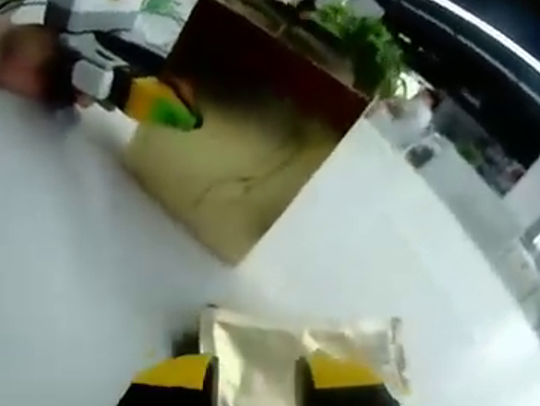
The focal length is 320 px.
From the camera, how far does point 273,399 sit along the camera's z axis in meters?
0.155

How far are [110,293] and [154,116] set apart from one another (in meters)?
0.113

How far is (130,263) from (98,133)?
0.142 m

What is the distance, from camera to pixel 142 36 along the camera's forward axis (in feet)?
0.800

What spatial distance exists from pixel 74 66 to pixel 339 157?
0.512m

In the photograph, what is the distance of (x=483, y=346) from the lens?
0.405 m

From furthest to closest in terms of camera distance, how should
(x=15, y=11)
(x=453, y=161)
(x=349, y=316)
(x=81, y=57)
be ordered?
(x=453, y=161) → (x=15, y=11) → (x=349, y=316) → (x=81, y=57)

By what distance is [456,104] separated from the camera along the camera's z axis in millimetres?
4515

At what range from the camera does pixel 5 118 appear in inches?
7.65

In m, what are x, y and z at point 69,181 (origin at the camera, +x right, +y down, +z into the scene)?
(-0.145, -0.017, 0.200)

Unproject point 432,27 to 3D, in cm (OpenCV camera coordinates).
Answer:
(275.0, -293.5, 426.5)

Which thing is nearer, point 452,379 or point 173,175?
point 173,175

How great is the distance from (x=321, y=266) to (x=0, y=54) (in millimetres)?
371

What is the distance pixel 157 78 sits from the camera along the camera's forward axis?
0.194 meters

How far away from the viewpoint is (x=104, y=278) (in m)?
0.168

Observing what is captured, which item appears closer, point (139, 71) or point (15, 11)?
point (139, 71)

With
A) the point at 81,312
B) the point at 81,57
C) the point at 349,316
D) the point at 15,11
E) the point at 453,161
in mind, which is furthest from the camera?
the point at 453,161

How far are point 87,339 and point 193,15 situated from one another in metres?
0.199

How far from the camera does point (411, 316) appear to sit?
0.338 m

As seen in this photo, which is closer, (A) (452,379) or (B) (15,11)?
(A) (452,379)

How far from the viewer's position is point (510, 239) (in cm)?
95.4

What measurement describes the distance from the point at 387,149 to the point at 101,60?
1001 mm

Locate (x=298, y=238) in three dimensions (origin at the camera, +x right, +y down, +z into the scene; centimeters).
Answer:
(2.9, 3.5, 32.0)
